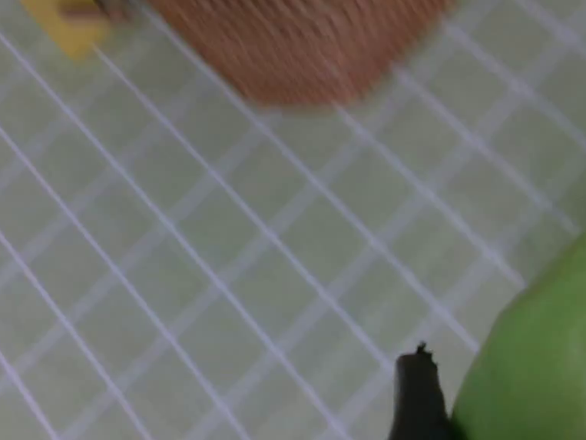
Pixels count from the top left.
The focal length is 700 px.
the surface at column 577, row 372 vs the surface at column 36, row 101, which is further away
I think the surface at column 36, row 101.
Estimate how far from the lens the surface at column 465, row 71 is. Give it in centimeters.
43.7 cm.
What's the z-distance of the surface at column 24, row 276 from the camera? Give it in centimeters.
It's roughly 44.0 cm from the lens.
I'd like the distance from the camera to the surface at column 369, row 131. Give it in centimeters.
43.3 cm, roughly.
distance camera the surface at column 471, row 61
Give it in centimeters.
Roughly 43.9 cm from the viewpoint.
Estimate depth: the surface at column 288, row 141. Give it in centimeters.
Roughly 44.1 cm from the viewpoint.
